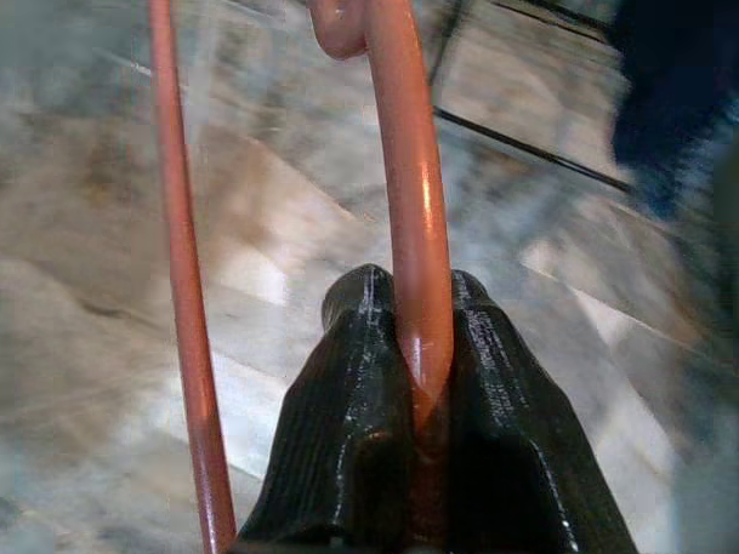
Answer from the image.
Need the farther of the surface at [90, 405] and the surface at [437, 366] from the camera. Answer in a sentence.
=> Between the surface at [90, 405] and the surface at [437, 366], the object deeper in the scene is the surface at [90, 405].
how far between the surface at [386, 57] and the surface at [646, 415]
Answer in a sentence.
=> A straight line from the surface at [386, 57] to the surface at [646, 415] would be 101.4 cm long.
How far do you reckon the surface at [28, 514] is from the surface at [43, 279]? Reply in plain English.
=> Straight-line distance, the surface at [28, 514] to the surface at [43, 279]: 38.4 cm.
